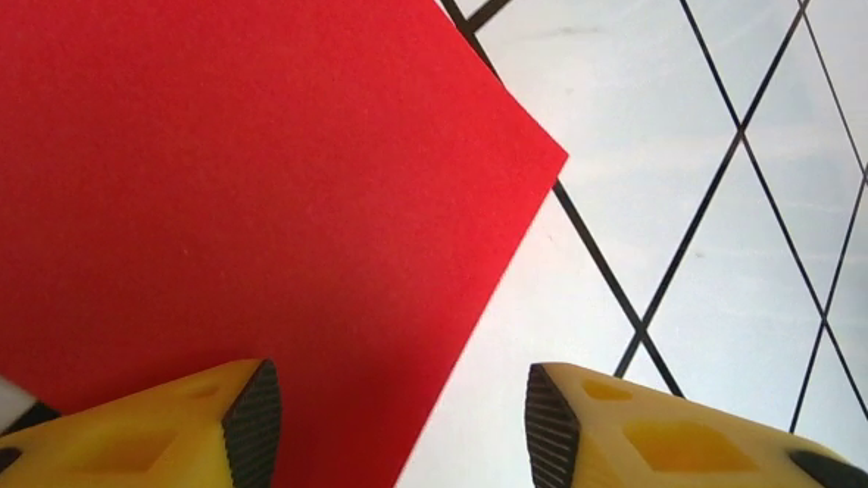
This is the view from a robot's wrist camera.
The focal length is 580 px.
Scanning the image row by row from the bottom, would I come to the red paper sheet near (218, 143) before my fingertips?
No.
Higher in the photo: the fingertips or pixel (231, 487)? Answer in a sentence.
The fingertips are higher in the photo.
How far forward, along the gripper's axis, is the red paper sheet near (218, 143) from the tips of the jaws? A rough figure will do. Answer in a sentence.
Along the gripper's pointing direction, the red paper sheet near (218, 143) lies ahead of the fingertips by 2 centimeters.
